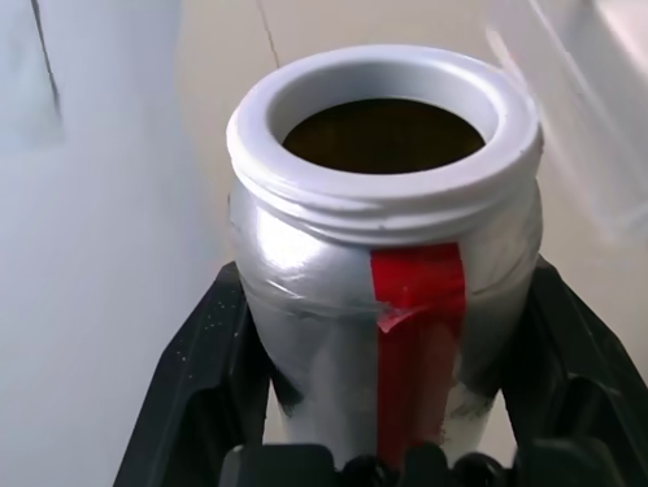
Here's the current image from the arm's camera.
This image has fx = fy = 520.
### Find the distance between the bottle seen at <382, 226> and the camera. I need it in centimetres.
6.5 cm

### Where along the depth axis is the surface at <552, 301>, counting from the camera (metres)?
0.088 m

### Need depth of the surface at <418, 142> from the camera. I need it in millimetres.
96 mm

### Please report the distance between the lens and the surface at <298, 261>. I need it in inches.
2.8 in

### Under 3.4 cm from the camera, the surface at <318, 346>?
Nope

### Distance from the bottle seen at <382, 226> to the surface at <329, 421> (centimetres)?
4.4 cm

